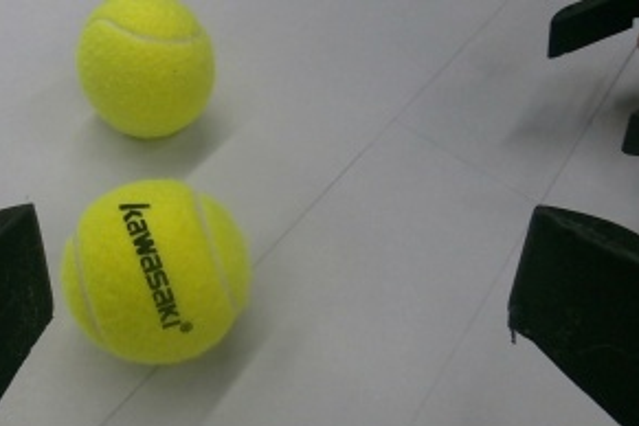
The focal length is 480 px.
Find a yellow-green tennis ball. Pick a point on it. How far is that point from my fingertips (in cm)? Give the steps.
Where the fingertips would meet: at (271, 242), depth ≈ 10.8 cm
Yellow-green tennis ball: at (146, 58), depth ≈ 20.6 cm
Ahead = object depth − fingertip depth = 20.6 − 10.8 = 9.8 cm
Right of the fingertips ≈ -5.0 cm
Down from the fingertips ≈ -8.4 cm
Total distance = √(ahead² + right² + down²) = √(9.8² + (-5.0)² + (-8.4)²) = 13.8 cm
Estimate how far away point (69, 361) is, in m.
0.19
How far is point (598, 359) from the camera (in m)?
0.07
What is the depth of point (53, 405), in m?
0.18
